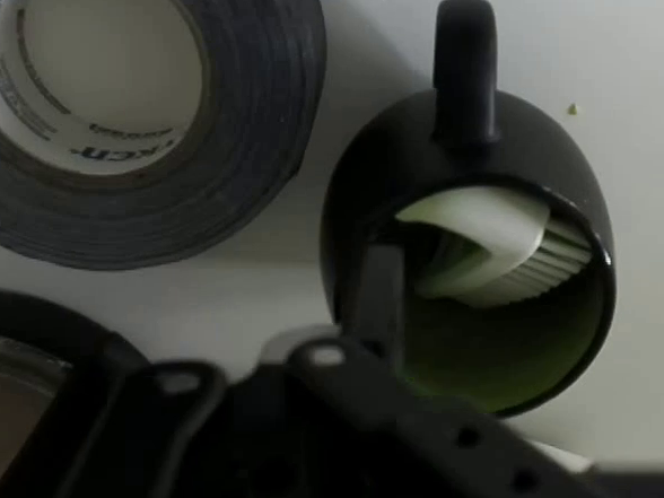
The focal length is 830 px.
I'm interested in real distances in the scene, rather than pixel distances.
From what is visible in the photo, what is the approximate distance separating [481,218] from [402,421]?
15.9 centimetres

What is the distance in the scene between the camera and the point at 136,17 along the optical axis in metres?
0.333

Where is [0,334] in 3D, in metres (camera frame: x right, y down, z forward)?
(-0.129, 0.033, 0.354)

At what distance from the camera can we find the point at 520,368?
0.282 m

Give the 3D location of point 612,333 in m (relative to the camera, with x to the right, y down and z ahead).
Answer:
(0.133, 0.041, 0.383)

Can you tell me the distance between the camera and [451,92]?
25.1 cm

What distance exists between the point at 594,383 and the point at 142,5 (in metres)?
0.266

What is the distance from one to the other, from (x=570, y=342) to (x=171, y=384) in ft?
0.613

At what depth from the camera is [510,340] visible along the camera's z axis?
0.293m

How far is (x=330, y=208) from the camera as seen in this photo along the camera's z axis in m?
0.286

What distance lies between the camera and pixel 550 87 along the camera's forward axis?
0.332 m

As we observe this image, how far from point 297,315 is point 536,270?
0.492ft

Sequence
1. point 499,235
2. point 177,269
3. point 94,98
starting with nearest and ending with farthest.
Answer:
point 499,235 < point 94,98 < point 177,269

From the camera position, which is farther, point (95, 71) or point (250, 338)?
point (250, 338)

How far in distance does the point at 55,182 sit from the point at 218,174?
0.188ft

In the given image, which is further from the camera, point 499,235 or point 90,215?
point 90,215

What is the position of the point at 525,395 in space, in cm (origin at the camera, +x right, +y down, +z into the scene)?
(6.4, 4.9, 27.2)

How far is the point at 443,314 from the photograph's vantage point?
309 mm

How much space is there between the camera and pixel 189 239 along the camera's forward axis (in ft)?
1.044

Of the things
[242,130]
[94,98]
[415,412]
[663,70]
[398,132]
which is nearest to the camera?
[415,412]

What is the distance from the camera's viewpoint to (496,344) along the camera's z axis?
29.5cm

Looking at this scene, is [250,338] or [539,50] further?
[250,338]

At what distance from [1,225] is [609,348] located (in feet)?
0.869
